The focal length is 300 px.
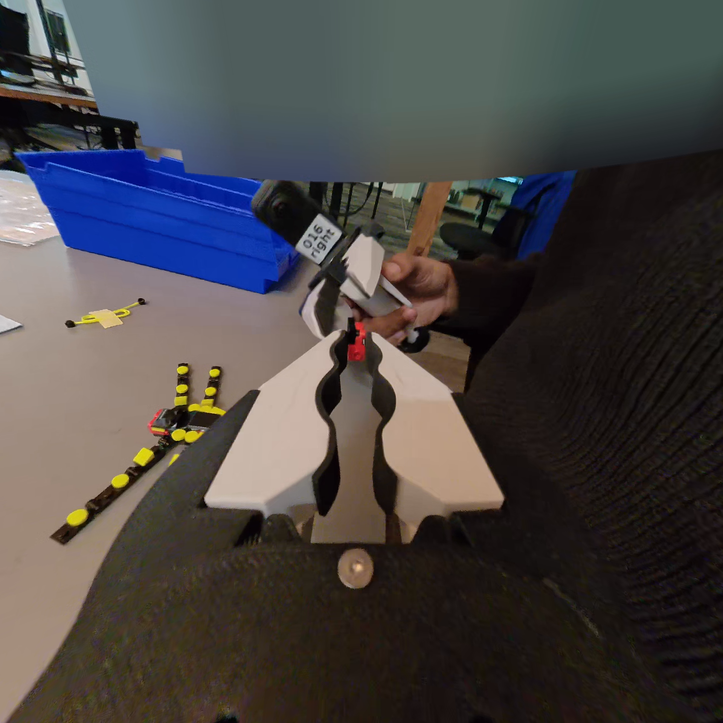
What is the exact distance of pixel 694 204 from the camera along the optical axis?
0.140 m

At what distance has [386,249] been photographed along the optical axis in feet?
10.925

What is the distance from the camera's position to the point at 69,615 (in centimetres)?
14.1

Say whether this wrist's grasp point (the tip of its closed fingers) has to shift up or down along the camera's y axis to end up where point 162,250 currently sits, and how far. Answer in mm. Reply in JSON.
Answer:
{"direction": "up", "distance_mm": 128}

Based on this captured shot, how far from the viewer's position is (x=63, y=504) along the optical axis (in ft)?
0.573

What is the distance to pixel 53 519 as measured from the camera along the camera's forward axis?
16.8 cm

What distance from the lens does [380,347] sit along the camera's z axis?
11.8 cm

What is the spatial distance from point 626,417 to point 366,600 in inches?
6.20

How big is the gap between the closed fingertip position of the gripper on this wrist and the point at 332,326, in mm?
60

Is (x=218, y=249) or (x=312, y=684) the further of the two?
(x=218, y=249)

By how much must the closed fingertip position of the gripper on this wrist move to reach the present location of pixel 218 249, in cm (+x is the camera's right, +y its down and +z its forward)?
(-18.1, -12.7, 23.0)

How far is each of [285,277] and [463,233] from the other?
195.8 centimetres

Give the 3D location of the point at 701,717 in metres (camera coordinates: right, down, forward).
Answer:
(0.104, 0.109, 0.093)

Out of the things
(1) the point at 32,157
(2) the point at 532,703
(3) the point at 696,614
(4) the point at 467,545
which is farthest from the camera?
(1) the point at 32,157

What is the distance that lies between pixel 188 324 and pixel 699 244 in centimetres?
39.1

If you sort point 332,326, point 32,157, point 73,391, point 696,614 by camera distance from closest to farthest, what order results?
1. point 696,614
2. point 332,326
3. point 73,391
4. point 32,157

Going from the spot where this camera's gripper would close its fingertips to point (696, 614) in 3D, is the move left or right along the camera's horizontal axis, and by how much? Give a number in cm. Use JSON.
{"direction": "right", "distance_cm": 11.2}

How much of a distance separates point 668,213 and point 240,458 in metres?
0.222

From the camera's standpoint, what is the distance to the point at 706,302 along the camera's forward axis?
0.122 m

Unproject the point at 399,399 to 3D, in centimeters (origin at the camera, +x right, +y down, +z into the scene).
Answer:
(1.1, 1.1, 9.2)

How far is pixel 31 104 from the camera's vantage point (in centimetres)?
161.8

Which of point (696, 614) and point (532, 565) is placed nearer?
point (532, 565)

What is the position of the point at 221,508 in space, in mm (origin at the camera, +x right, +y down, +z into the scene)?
(-29, 31, 63)

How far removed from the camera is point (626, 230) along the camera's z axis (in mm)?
175

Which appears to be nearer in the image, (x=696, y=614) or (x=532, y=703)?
(x=532, y=703)

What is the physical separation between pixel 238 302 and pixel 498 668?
40.9 cm

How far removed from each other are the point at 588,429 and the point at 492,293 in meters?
0.183
